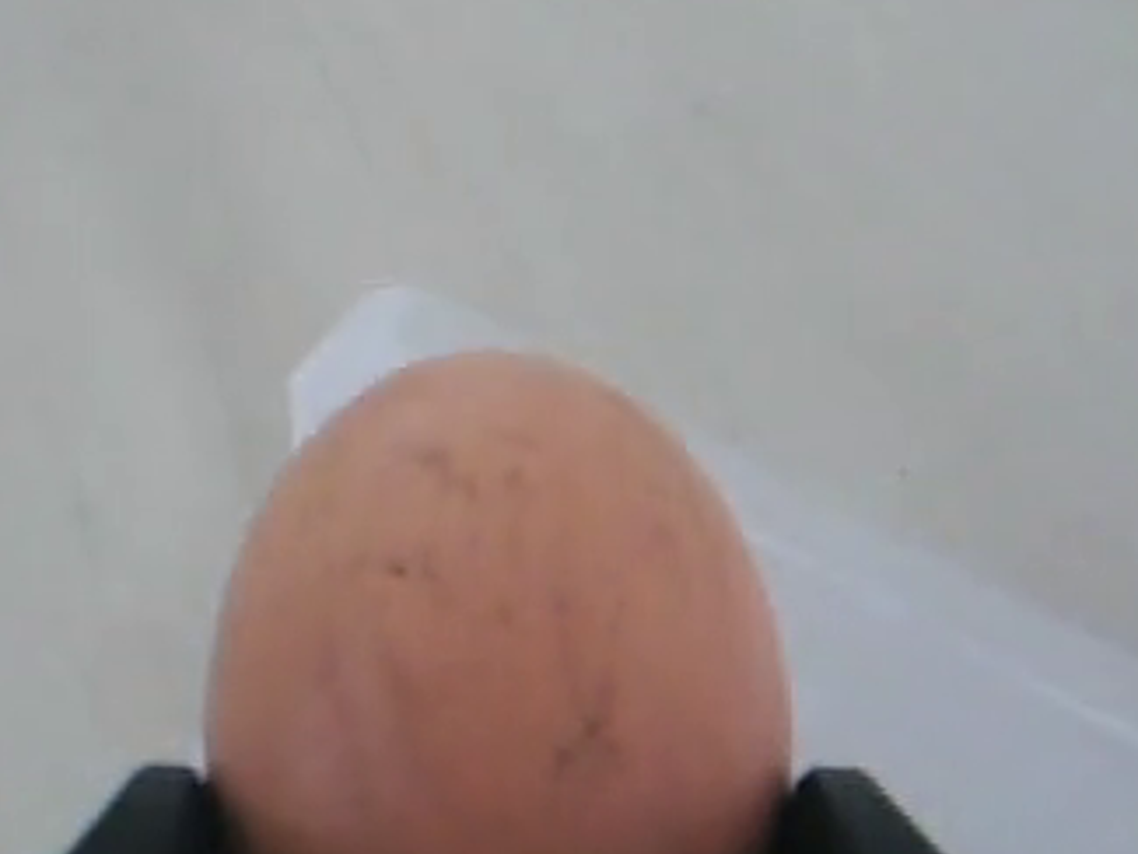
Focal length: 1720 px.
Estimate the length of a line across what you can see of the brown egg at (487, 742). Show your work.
Real size ≈ 3.7 cm
Opposite edges: (208, 742), (789, 742)
Apparent size = 789 - 208 = 581 px
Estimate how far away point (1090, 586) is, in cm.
26.2
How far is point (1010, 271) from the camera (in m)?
0.31
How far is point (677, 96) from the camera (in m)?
0.33
